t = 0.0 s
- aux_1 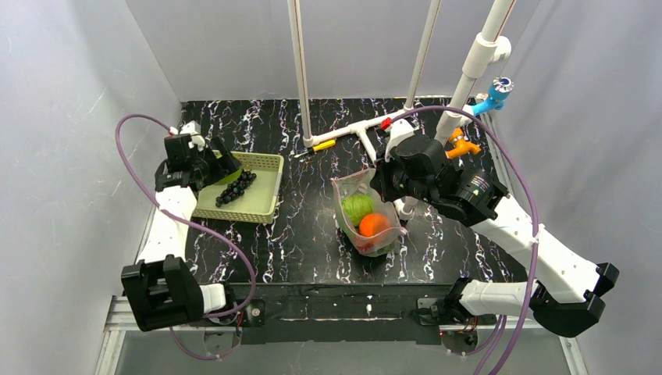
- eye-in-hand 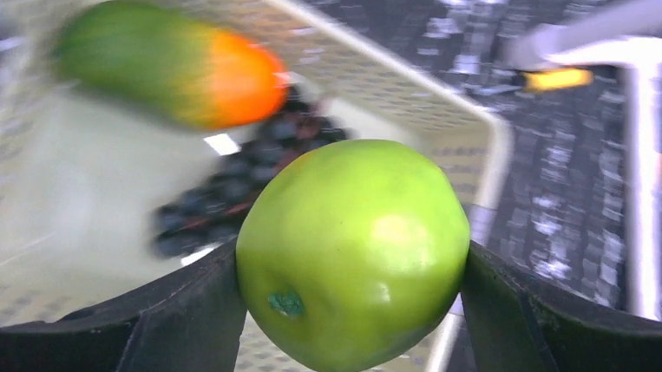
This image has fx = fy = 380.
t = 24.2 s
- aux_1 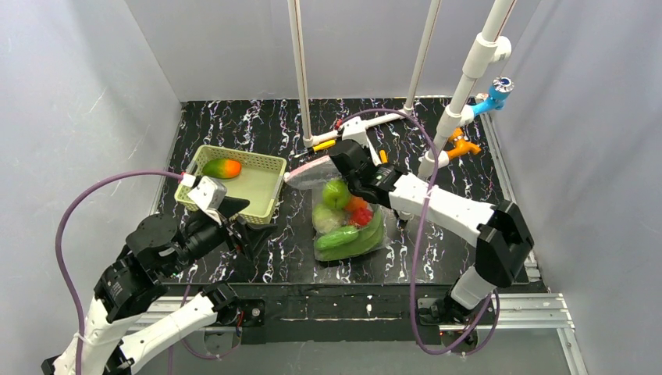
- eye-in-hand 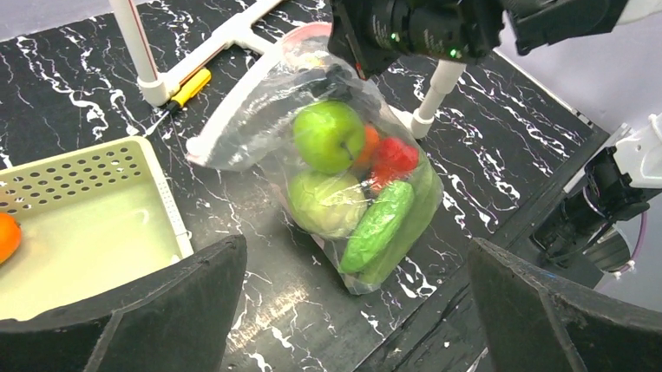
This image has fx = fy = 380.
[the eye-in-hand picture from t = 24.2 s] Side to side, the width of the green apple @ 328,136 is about 7.5 centimeters.
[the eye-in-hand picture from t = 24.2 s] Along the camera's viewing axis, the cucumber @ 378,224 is 41.5 centimeters out.
